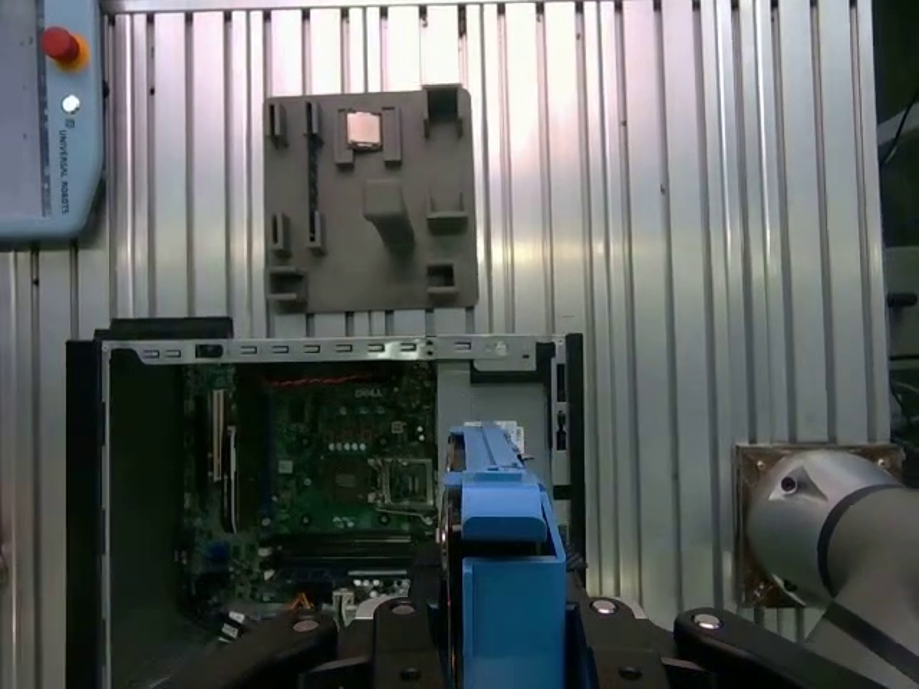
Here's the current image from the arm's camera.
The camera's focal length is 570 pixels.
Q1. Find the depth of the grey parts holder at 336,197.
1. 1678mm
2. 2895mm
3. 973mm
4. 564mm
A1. 4

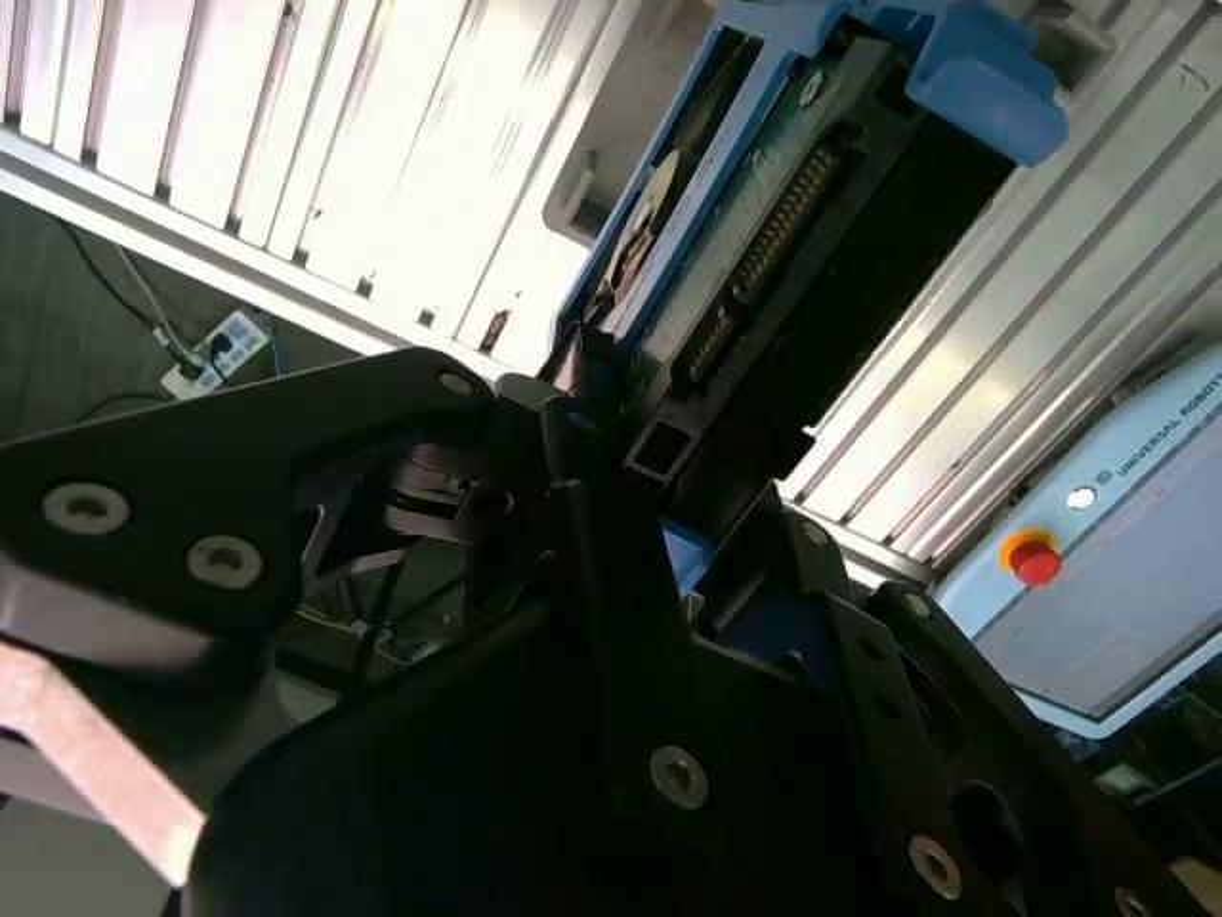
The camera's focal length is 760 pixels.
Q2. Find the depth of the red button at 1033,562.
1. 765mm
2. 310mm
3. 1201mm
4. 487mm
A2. 4

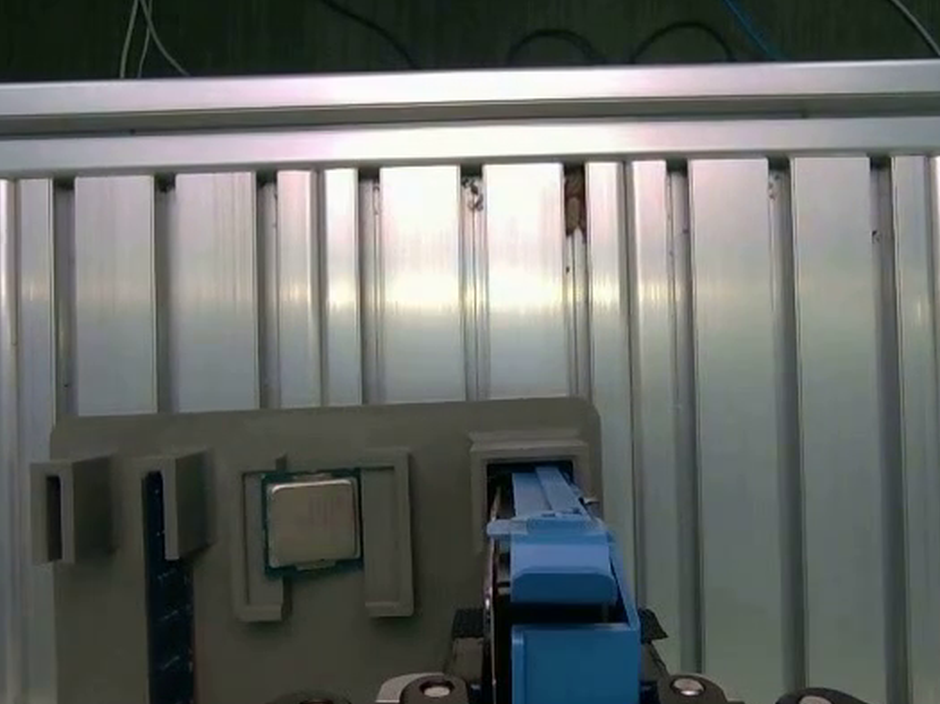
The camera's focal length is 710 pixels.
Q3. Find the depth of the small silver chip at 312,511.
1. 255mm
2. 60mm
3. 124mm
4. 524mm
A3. 1

